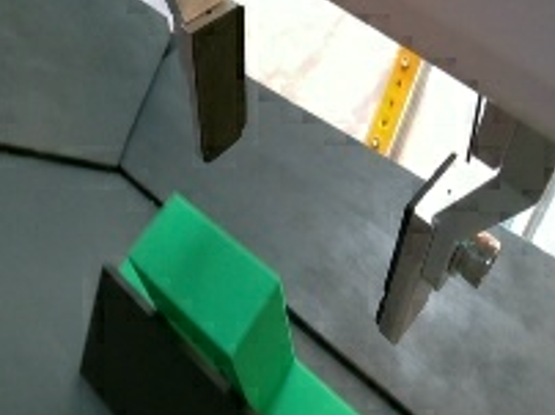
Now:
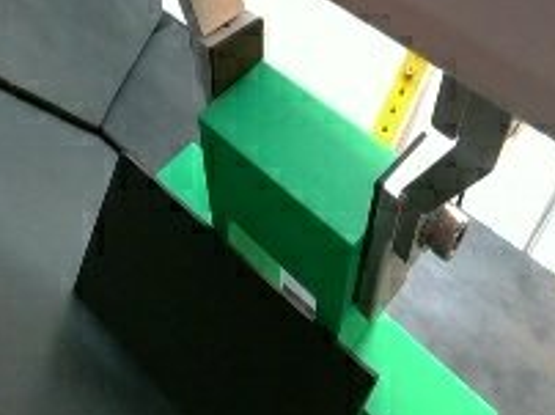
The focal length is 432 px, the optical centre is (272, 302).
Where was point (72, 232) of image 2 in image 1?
[83, 305]
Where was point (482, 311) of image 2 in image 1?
[472, 305]
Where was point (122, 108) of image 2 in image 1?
[137, 142]
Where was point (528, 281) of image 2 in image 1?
[522, 268]
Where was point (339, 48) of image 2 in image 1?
[338, 43]
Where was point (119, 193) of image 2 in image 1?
[103, 297]
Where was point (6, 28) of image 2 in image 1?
[30, 102]
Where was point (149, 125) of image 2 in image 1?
[162, 155]
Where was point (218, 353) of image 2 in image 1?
out of view
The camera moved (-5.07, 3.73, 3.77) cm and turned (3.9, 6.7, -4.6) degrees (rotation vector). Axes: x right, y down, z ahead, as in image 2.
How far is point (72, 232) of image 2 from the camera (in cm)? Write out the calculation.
In image 1: (83, 305)
Lens distortion: small, but non-square pixels can throw off triangulation
Depth ≈ 23.1 cm
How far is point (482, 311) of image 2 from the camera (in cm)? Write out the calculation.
In image 1: (472, 305)
Lens distortion: small
Without the rotation = (472, 305) rotated by (-3.9, -6.7, 4.6) degrees = (412, 347)
Parallax in x = 412 − 482 = -70 px
Pixels from centre = 412 − 272 = 140 px
Depth = (focal length × move right − pixels from centre × move ahead) / parallax = (432 × (-5.07) − 140 × 3.77) / (-70) = (-2190.24 − 527.8) / (-70) = -2718.04 / (-70) = 38.8 cm
